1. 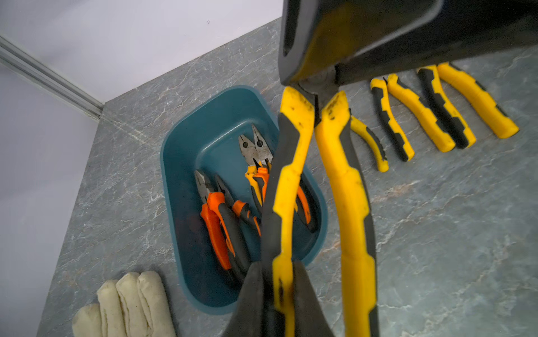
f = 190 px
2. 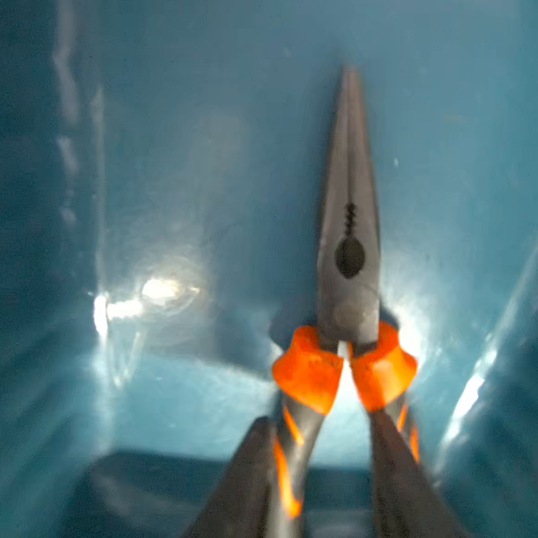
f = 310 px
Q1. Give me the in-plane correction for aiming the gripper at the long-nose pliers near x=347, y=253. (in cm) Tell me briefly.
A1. 0.8 centimeters right and 5.2 centimeters up, roughly.

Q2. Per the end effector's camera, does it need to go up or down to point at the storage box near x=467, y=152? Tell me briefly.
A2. It has to go up to point at the storage box near x=467, y=152.

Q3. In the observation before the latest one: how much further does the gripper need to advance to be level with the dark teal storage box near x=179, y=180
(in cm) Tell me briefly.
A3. The dark teal storage box near x=179, y=180: 17.0 centimeters.

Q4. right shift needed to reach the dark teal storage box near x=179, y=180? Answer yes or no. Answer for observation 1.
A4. no

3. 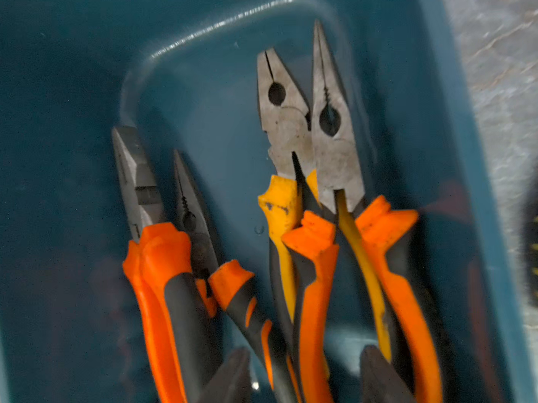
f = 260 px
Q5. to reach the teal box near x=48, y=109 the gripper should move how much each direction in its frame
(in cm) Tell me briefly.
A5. Estimate: 11.4 centimeters left, 7.6 centimeters up and 6.2 centimeters forward.

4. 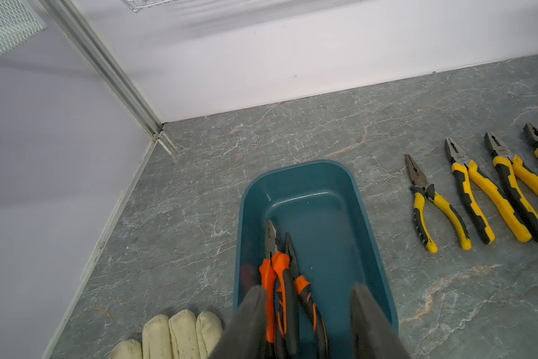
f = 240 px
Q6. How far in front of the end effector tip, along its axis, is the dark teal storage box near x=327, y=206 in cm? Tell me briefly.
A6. Approx. 24.9 centimeters.

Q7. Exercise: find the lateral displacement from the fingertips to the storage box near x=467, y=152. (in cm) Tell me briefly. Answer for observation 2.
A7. Looks like 4.1 centimeters right.

